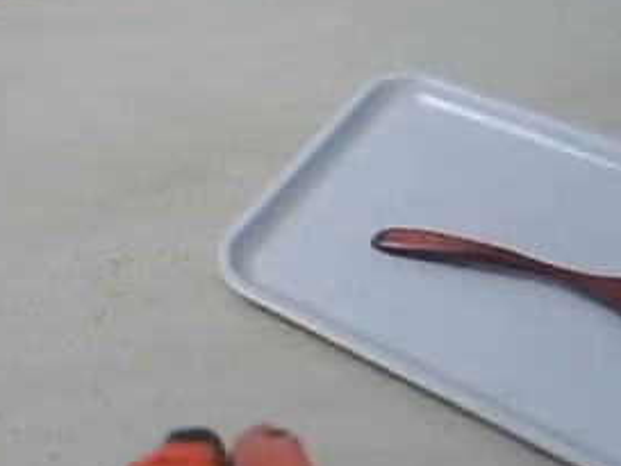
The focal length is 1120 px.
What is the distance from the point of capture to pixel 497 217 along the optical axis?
58.9cm

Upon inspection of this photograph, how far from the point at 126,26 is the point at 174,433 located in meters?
0.318

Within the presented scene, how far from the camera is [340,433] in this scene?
508mm

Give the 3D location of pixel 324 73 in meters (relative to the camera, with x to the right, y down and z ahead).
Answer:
(0.008, -0.097, 0.679)

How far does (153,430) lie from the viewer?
51.3cm

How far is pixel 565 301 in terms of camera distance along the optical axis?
551 millimetres

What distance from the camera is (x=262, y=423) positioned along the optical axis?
1.683 feet

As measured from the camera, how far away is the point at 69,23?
0.729m

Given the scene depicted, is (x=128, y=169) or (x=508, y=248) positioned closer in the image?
(x=508, y=248)

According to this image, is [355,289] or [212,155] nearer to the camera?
[355,289]

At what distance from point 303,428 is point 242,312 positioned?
0.074 meters

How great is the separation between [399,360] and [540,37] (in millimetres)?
258

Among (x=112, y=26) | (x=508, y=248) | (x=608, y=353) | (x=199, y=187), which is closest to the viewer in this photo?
(x=608, y=353)

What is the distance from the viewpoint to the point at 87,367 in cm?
53.9

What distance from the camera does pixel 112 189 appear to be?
0.621 meters

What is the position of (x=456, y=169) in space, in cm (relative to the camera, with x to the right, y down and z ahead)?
(7.8, -3.5, 61.5)

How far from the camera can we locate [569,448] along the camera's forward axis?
490mm

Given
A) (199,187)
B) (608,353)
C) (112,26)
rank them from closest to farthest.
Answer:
(608,353) → (199,187) → (112,26)

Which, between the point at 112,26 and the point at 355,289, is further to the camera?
the point at 112,26

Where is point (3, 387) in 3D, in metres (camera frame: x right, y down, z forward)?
(-0.148, 0.075, 0.533)

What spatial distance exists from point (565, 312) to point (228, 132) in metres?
0.219

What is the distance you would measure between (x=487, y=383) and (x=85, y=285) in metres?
0.208

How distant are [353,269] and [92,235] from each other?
143mm
